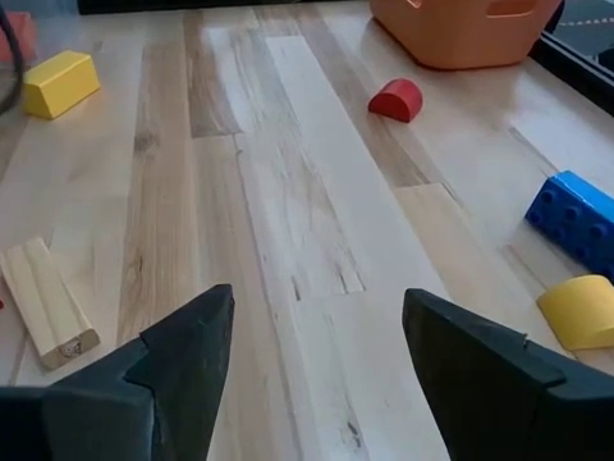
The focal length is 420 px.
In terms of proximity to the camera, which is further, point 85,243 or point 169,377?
point 85,243

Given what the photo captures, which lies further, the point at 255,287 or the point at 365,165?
the point at 365,165

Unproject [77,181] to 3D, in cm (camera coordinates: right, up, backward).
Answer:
(-15.9, 3.4, -27.8)

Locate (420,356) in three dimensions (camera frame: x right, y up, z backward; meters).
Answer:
(0.026, -0.029, -0.096)

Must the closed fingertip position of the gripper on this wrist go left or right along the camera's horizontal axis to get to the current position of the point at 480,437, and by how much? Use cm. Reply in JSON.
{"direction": "right", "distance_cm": 2.6}

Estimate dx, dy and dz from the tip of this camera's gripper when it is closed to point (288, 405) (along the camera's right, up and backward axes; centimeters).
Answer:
(-1.2, -5.7, -7.3)

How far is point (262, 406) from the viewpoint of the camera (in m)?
0.181

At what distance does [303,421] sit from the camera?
17.8 centimetres

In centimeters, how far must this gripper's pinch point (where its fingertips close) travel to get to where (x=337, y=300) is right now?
11.5

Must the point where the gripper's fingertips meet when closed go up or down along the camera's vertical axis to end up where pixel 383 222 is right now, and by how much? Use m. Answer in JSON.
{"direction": "up", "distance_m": 0.025}

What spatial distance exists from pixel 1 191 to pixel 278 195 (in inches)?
7.33

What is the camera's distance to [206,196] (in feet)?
0.900

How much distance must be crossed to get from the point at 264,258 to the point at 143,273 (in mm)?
68

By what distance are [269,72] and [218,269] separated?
0.243 m

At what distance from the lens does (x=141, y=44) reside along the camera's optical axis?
436mm

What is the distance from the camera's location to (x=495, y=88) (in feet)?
1.308

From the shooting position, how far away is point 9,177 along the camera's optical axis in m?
0.277

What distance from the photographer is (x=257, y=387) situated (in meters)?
0.187

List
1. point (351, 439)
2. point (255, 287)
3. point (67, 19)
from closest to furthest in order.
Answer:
point (351, 439) → point (255, 287) → point (67, 19)

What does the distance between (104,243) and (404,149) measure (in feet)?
0.732

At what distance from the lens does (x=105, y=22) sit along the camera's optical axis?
1.556ft

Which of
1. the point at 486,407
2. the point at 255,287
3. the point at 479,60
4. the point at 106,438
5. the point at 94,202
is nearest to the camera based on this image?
the point at 106,438

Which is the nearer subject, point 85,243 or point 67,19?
point 85,243

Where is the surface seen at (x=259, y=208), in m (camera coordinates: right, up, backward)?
(-0.031, 0.014, -0.269)

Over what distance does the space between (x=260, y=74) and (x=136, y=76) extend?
118 mm

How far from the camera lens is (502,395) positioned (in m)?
0.068

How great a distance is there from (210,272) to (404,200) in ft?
0.447
